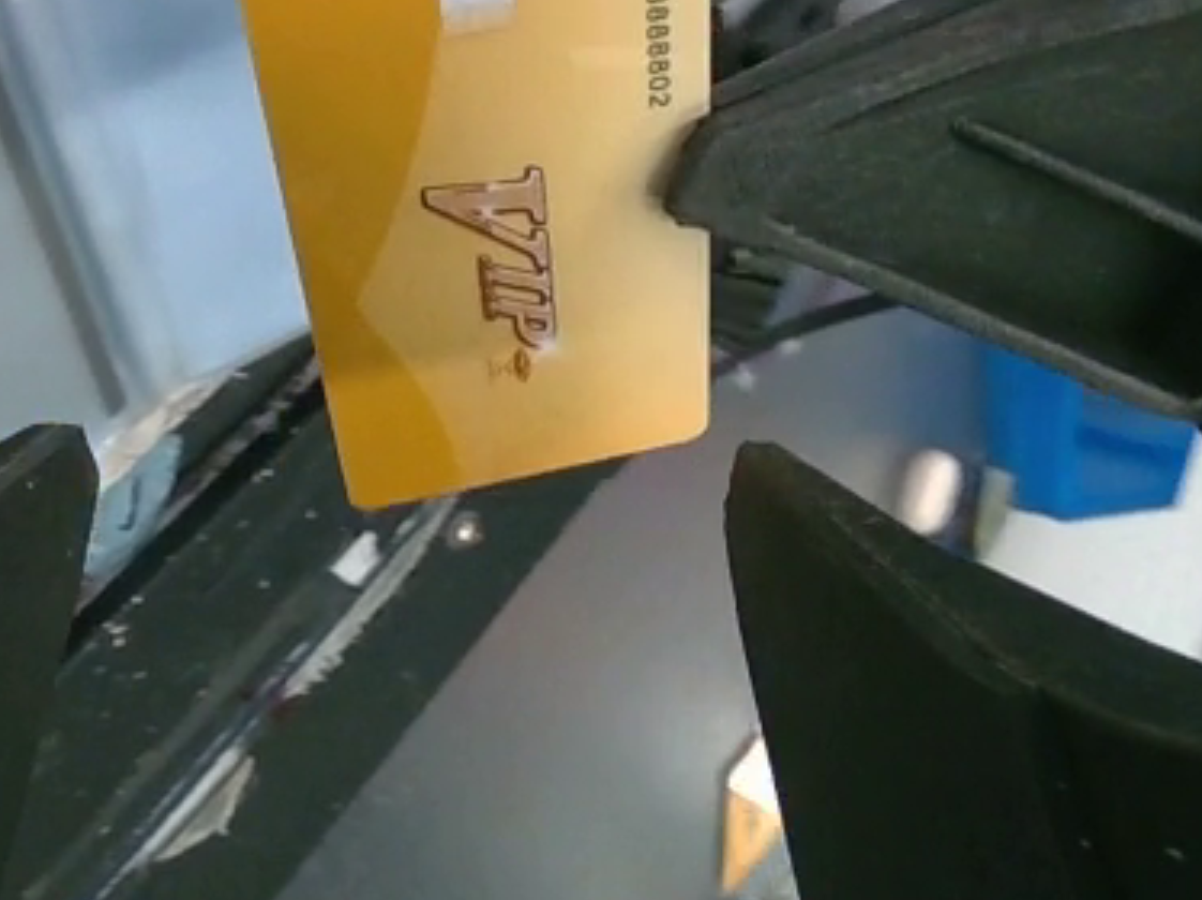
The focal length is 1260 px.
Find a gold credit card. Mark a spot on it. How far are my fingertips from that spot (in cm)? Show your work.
Where the fingertips would meet: pixel (394, 473), depth: about 14.9 cm
Gold credit card: pixel (480, 65), depth: about 14.7 cm
Forward = object depth - fingertip depth = 14.7 - 14.9 = -0.2 cm
Right of the fingertips: about 1.0 cm
Down from the fingertips: about -4.8 cm
Distance = sqrt(forward^2 + right^2 + down^2) = sqrt((-0.2)^2 + 1.0^2 + (-4.8)^2) = 4.9 cm
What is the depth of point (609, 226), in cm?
16.2
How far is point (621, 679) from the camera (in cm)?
51.0
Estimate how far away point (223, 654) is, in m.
0.330
